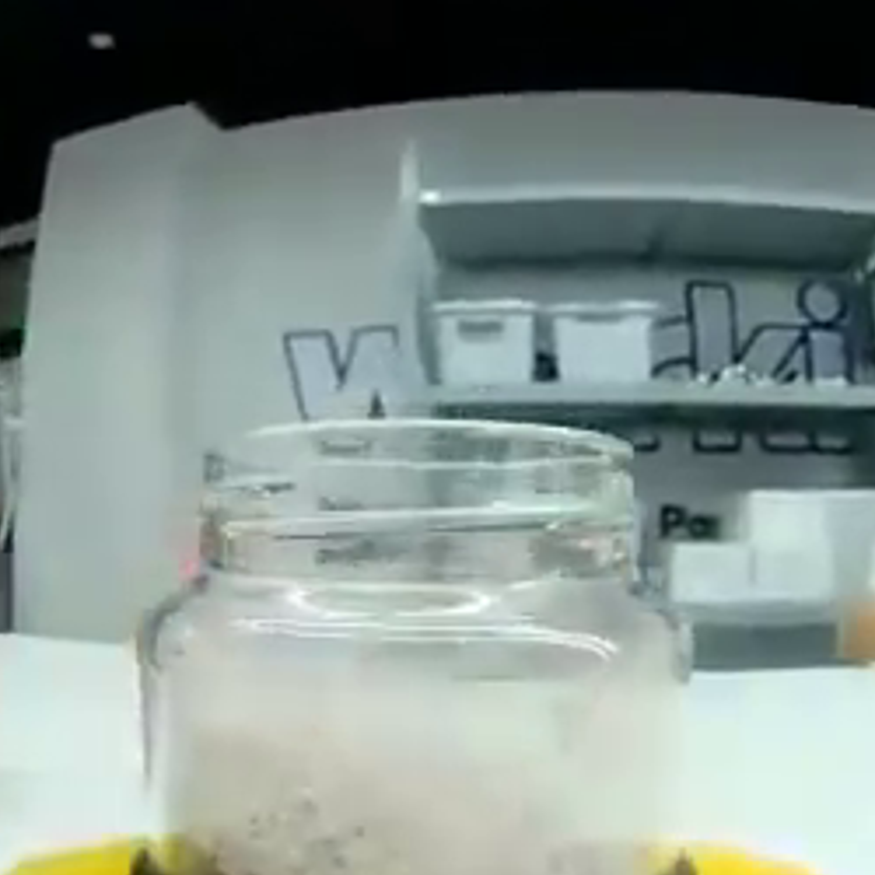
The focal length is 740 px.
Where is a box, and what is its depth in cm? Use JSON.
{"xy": [484, 337], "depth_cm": 192.4}
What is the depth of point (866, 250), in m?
1.957
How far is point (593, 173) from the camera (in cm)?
240.6
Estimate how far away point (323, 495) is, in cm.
7.8
